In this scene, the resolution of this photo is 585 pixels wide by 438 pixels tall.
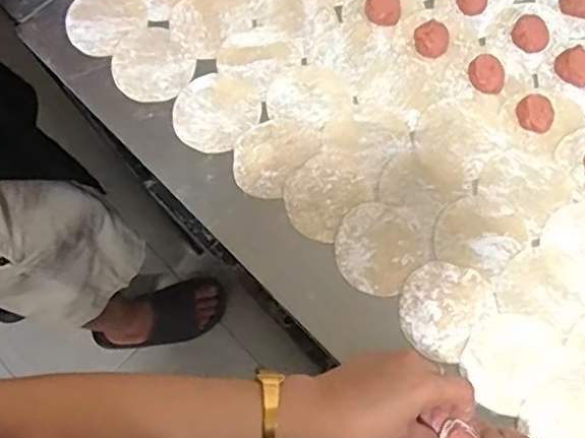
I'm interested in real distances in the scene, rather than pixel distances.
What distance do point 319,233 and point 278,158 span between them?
82 millimetres

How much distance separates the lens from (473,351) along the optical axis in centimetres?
50.2

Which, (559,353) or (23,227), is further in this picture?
(23,227)

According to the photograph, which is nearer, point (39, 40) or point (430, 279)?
point (430, 279)

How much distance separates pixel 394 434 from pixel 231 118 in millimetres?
318

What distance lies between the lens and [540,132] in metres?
0.559

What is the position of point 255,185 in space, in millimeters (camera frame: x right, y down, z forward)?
(-34, -31, 557)

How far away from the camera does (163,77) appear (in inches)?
23.39

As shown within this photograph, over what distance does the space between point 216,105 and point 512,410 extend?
1.235 ft

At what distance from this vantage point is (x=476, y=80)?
0.569 meters

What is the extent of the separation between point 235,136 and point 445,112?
0.658ft

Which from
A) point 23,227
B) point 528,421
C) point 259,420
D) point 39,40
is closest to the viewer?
point 259,420

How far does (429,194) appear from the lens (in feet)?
1.796

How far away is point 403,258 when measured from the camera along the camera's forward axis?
529mm

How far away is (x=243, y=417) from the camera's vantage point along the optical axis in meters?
0.392

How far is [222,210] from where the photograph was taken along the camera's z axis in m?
0.551

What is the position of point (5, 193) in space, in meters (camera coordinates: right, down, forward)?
(-0.322, -0.029, 0.680)

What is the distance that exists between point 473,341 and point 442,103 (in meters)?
0.225

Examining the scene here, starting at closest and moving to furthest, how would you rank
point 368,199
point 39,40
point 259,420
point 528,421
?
1. point 259,420
2. point 528,421
3. point 368,199
4. point 39,40

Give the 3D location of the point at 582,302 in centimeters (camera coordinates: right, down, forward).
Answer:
(24.5, 7.0, 50.9)

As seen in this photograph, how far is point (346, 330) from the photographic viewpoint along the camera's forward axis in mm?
517

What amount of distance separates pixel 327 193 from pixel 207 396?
229 mm

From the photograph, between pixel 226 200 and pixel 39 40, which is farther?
pixel 39 40
